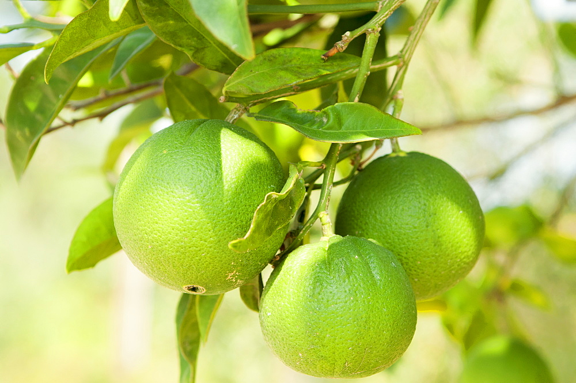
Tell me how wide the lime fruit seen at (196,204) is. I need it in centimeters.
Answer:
approx. 6.9 centimeters
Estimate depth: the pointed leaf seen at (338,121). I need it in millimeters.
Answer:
approx. 320 millimeters
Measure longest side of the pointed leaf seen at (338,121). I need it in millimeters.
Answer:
approx. 72 millimeters
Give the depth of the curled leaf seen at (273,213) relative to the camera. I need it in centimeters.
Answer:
approx. 29.9 centimeters
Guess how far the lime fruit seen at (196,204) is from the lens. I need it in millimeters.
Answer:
approx. 300 millimeters
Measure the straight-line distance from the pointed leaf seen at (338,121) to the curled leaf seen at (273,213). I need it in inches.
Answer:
approx. 2.0 inches
